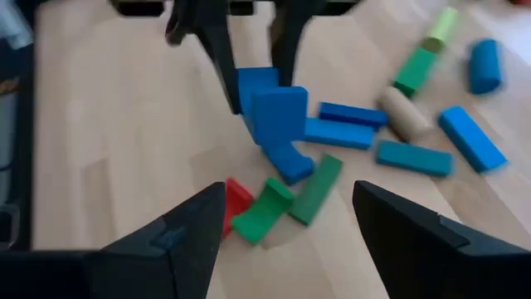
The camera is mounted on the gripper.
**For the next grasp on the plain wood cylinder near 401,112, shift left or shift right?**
right

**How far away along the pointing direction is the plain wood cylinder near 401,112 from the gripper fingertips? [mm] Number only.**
188

